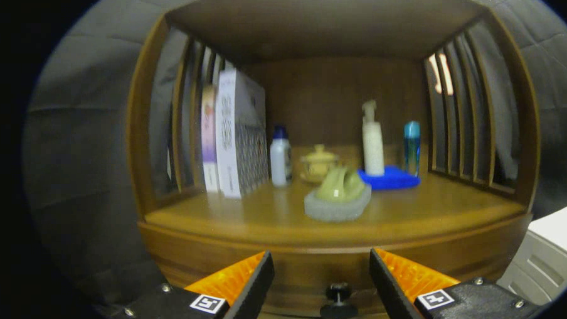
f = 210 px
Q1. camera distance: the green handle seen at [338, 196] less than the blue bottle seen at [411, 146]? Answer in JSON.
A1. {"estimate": true}

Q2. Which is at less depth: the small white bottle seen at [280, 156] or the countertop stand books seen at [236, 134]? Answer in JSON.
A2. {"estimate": "countertop stand books"}

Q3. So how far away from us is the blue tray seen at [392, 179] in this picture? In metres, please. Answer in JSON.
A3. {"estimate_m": 0.332}

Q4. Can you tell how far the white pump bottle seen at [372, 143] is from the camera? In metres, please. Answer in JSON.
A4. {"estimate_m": 0.408}

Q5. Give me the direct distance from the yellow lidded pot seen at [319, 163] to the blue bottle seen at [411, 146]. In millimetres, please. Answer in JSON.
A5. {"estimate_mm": 207}

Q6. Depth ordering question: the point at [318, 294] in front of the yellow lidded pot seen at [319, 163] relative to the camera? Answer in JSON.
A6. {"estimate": true}

